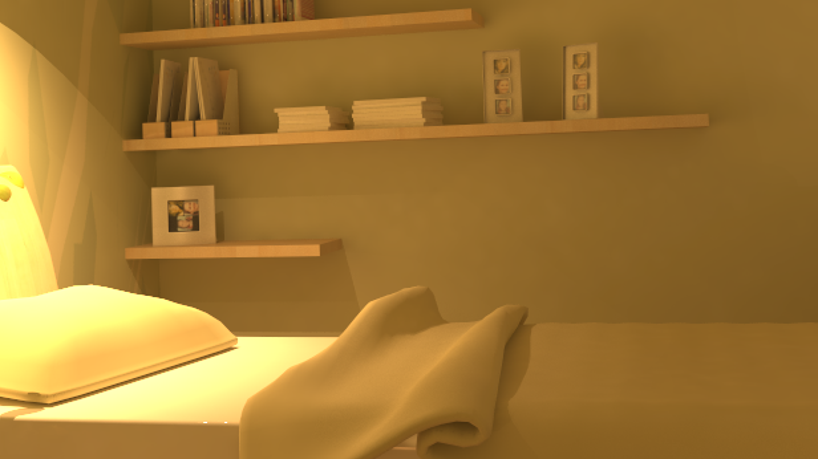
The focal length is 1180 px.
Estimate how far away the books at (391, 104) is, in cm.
428.0
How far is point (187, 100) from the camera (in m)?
4.439
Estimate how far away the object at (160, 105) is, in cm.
451.6
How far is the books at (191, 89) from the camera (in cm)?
447.6
